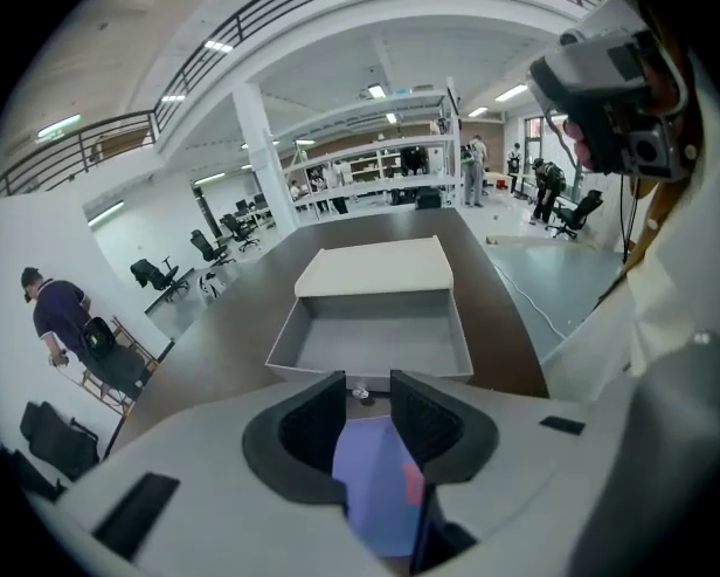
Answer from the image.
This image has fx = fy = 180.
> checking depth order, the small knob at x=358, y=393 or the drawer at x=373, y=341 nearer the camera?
the small knob
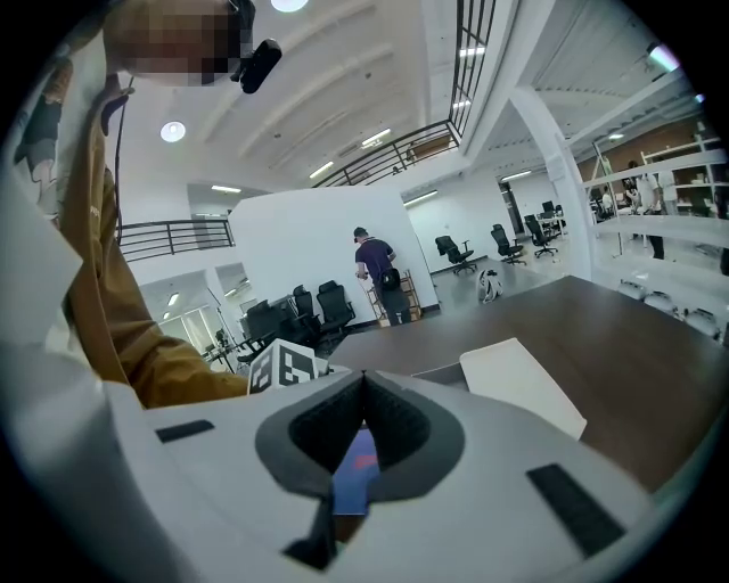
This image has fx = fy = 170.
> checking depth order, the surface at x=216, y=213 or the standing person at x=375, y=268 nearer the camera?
the standing person at x=375, y=268
